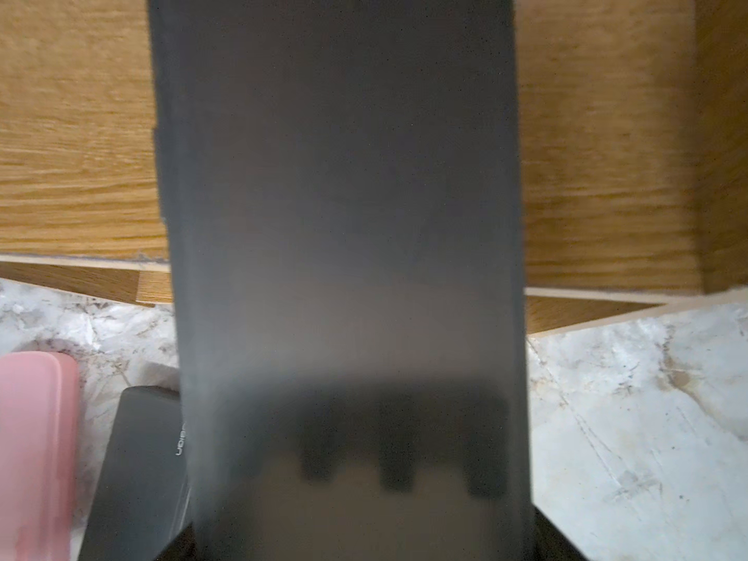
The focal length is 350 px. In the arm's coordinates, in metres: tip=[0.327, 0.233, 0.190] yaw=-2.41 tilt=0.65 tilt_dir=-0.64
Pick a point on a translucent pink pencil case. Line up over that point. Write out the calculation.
Translucent pink pencil case: at (30, 391)
Going straight down, the gripper lands at: (376, 506)
Gap right in the picture: about -0.306 m
Gap up in the picture: about 0.019 m
Picture right, in the arm's axes = (cos(yaw), sin(yaw)) = (cos(-2.41), sin(-2.41)) = (-0.744, -0.668)
Picture up, in the arm's axes = (-sin(yaw), cos(yaw)) = (0.668, -0.744)
Move = gap right * picture right + gap up * picture up = -0.306 * (-0.744, -0.668) + 0.019 * (0.668, -0.744) = (0.240, 0.190) m
Goal = tip + move = (0.327, 0.233) + (0.240, 0.190) = (0.567, 0.423) m
Distance to move = sqrt(0.240^2 + 0.190^2) = 0.306 m
Already lined up (within 0.02 m)? 0.306 >= 0.02, so no
